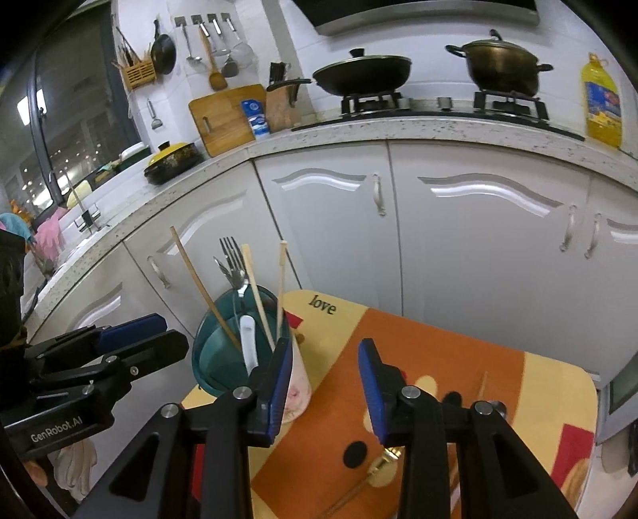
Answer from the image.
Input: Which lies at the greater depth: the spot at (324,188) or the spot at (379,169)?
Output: The spot at (324,188)
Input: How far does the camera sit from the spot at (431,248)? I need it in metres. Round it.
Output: ~0.56 m
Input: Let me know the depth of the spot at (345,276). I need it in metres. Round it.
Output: ~0.83 m
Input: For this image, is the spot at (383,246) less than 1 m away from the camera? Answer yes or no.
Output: Yes
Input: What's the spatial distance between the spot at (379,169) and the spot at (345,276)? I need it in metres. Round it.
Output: ~0.41 m
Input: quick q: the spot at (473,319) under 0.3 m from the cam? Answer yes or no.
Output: No
